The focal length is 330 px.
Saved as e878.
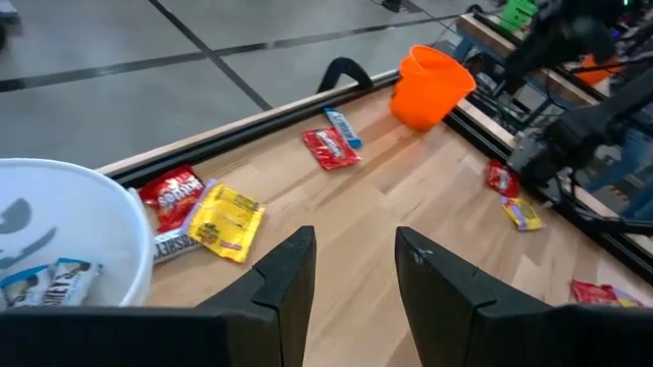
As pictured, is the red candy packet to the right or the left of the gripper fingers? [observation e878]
left

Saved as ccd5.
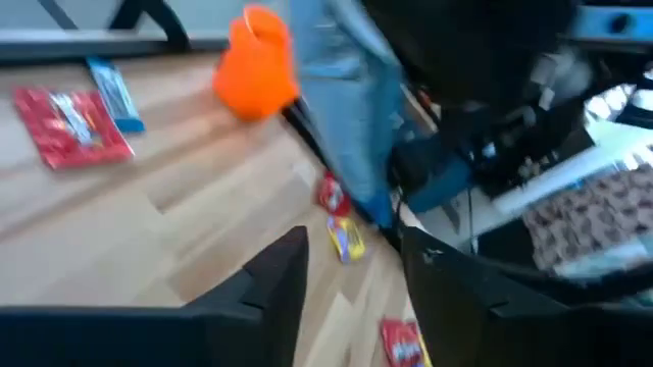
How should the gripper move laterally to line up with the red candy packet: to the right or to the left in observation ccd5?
left

